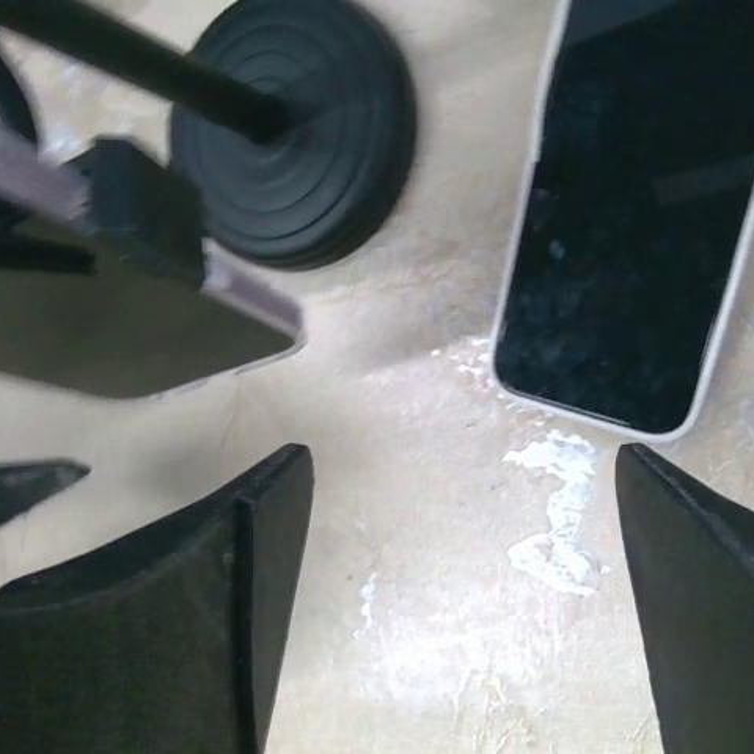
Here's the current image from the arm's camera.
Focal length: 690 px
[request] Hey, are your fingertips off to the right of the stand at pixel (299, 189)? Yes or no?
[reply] Yes
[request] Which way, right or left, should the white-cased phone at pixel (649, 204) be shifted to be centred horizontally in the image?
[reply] Left
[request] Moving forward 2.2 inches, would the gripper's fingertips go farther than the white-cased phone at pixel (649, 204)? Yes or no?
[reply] No
